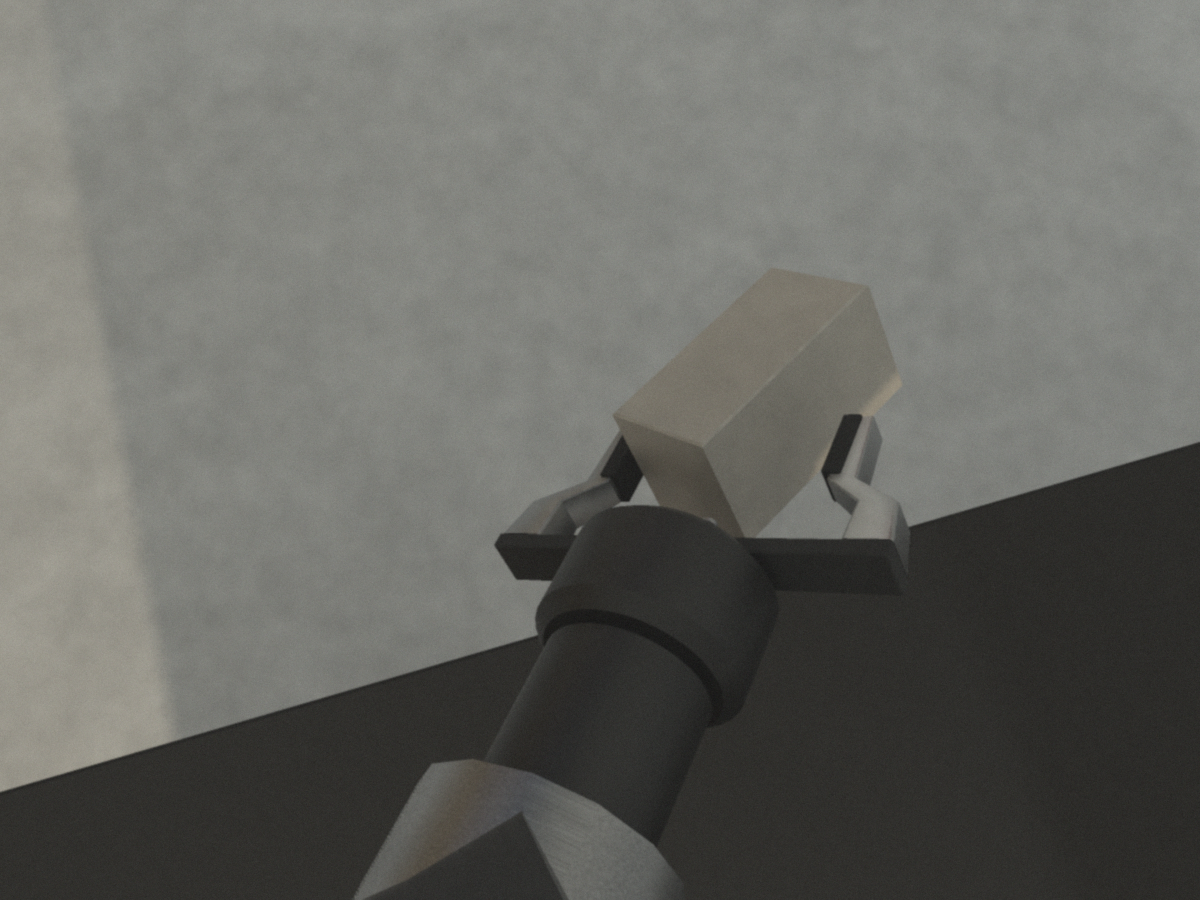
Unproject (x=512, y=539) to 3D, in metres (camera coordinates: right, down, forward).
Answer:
(-0.029, 0.029, 0.410)

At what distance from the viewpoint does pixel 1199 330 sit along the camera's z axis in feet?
4.06

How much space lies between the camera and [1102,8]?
4.470 feet

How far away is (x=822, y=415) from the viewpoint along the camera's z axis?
41.4cm

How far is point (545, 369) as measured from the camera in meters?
1.23

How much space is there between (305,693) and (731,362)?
823 millimetres

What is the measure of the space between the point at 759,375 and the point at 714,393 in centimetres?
1.5

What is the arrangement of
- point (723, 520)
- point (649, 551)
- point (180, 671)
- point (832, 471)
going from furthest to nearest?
1. point (180, 671)
2. point (723, 520)
3. point (832, 471)
4. point (649, 551)

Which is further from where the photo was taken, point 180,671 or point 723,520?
point 180,671

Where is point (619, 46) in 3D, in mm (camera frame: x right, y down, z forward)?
(21, -435, 1354)

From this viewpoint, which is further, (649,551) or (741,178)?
(741,178)

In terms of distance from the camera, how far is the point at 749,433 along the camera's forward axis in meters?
0.40

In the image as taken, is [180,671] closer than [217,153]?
Yes

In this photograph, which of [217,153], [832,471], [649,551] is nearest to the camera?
[649,551]

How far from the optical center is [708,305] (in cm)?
125.3

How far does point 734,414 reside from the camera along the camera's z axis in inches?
15.31

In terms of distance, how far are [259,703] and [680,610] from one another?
2.892ft

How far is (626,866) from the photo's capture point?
0.29 meters

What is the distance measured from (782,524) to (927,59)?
54.5cm

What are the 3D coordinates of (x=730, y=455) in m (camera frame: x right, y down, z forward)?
(0.041, 0.002, 0.392)

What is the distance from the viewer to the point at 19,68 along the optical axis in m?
1.35

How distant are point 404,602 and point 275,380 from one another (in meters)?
0.26

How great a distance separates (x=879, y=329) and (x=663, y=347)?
2.689ft
